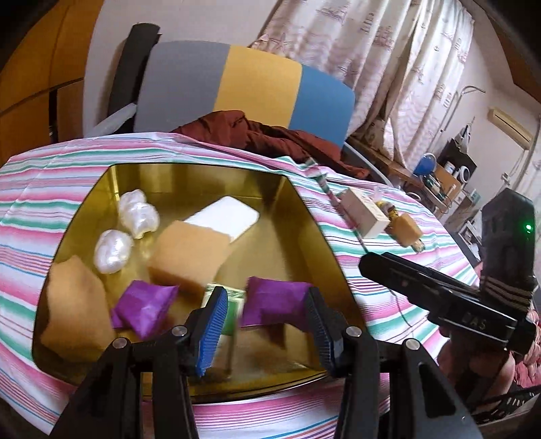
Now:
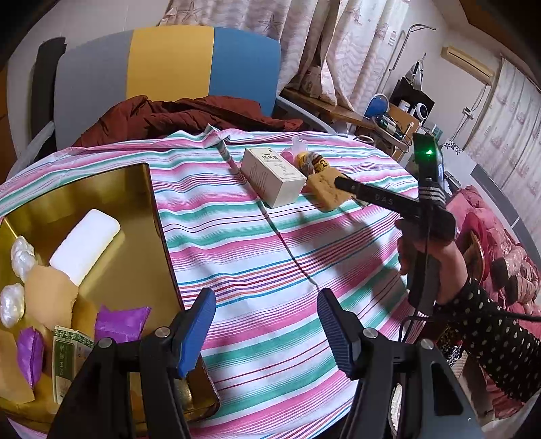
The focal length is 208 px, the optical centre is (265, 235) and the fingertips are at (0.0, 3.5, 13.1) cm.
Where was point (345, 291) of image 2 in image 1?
[409, 307]
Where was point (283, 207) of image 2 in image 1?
[371, 240]
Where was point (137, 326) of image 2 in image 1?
[302, 294]
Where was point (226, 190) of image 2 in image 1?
[332, 216]
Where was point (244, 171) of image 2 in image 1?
[344, 205]
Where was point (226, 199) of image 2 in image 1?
[333, 223]
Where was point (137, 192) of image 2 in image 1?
[264, 196]
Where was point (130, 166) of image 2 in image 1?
[266, 173]
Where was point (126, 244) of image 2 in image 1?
[260, 235]
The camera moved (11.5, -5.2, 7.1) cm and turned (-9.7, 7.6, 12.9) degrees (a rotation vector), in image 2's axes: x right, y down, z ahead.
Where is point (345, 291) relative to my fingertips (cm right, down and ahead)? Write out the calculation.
Same point in image 1: (409, 307)
Lens distortion: too large to triangulate
Depth by eye ≈ 23.5 cm
Right of the camera ≈ 9.8 cm
Down from the camera ≈ 6.9 cm
From the fingertips = (right, down, depth) − fingertips = (9.8, 6.9, 23.5) − (0.0, 3.5, 13.1) = (9.8, 3.4, 10.4) cm
Between the fingers? no
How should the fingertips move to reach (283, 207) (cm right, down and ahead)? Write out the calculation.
Same point in image 1: (371, 240)
Lens distortion: too large to triangulate
Depth by eye ≈ 30.8 cm
Right of the camera = (x − centre x) × depth ÷ focal length = (283 − 265) × 30.8 ÷ 208 = 2.7 cm
Down from the camera = (y − centre y) × depth ÷ focal length = (207 − 235) × 30.8 ÷ 208 = -4.1 cm
From the fingertips = (right, down, depth) − fingertips = (2.7, -4.1, 30.8) − (0.0, 3.5, 13.1) = (2.7, -7.6, 17.7) cm
Between the fingers? no
